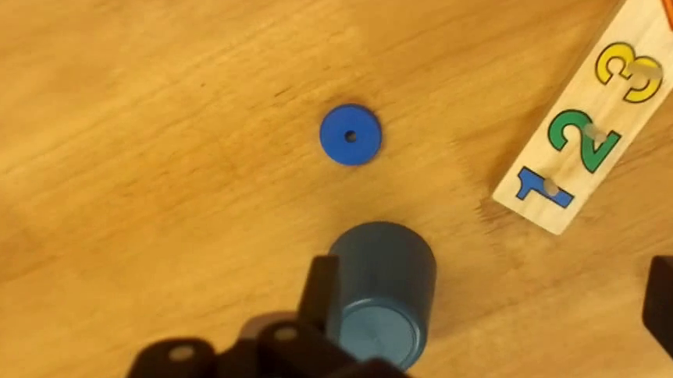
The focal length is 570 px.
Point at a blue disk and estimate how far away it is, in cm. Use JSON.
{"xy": [337, 136], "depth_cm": 35.3}
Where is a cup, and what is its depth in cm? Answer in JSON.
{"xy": [389, 281], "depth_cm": 33.4}
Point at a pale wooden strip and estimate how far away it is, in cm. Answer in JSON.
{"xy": [620, 114], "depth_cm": 34.7}
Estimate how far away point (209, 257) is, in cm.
39.0
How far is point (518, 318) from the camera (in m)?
0.405
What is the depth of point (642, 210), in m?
0.373
